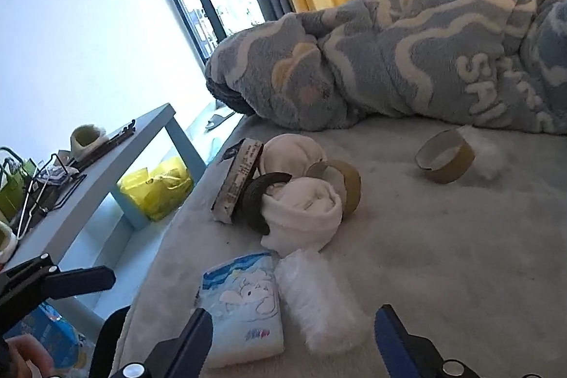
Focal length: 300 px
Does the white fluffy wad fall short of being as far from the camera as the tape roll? yes
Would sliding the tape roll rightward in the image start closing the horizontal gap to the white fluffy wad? no
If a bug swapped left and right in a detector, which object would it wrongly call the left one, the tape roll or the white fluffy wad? the tape roll
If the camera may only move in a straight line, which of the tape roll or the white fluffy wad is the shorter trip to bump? the white fluffy wad
